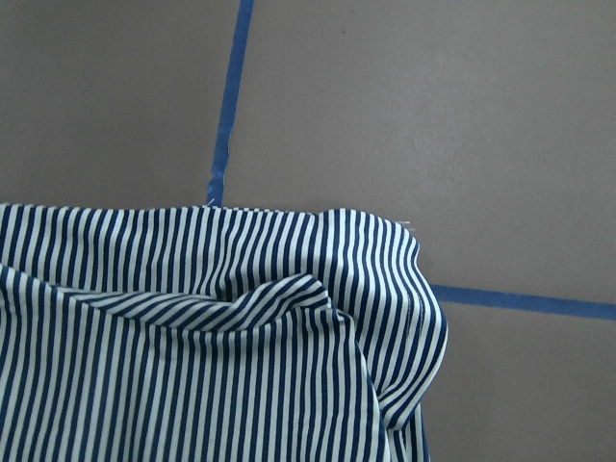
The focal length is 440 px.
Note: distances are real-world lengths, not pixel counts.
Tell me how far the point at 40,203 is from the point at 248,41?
176 mm

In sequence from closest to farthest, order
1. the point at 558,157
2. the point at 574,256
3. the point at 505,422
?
1. the point at 505,422
2. the point at 574,256
3. the point at 558,157

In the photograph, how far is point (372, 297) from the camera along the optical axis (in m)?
0.24

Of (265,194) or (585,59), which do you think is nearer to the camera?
(265,194)

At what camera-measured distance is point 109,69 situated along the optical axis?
306mm

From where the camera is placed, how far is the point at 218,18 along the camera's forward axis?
32.4 cm

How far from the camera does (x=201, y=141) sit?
293 mm

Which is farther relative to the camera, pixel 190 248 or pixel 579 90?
pixel 579 90

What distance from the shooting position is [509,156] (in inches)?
11.97

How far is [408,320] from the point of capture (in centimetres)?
23.6

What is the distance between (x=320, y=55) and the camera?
320 millimetres

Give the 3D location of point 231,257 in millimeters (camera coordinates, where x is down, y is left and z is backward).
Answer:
(16, 44, -252)

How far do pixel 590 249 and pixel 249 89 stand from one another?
0.25 metres

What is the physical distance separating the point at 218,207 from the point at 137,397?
0.11m

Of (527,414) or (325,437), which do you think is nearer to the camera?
(325,437)

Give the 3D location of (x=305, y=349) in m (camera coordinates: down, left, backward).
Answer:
(0.066, 0.002, -0.243)

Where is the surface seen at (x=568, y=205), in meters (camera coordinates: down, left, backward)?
(-0.016, -0.172, -0.295)

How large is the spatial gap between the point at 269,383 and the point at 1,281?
157 millimetres

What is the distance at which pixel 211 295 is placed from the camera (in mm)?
246

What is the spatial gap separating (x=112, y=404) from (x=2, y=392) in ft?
0.19

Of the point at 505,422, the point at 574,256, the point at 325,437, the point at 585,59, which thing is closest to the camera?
the point at 325,437

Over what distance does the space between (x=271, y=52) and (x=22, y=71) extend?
0.558 ft

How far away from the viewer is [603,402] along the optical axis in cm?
25.8
